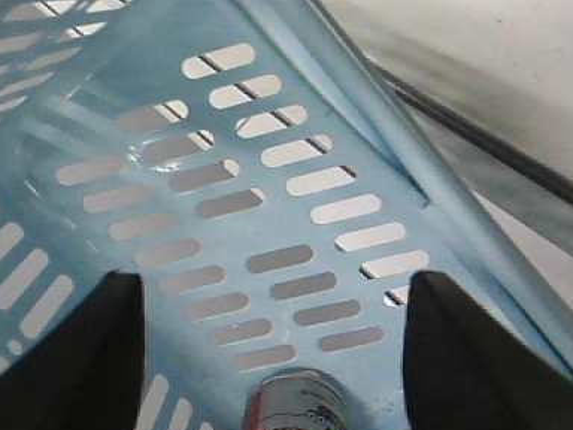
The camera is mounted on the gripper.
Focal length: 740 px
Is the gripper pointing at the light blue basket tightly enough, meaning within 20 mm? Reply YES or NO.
NO.

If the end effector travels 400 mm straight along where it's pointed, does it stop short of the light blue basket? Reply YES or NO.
NO.

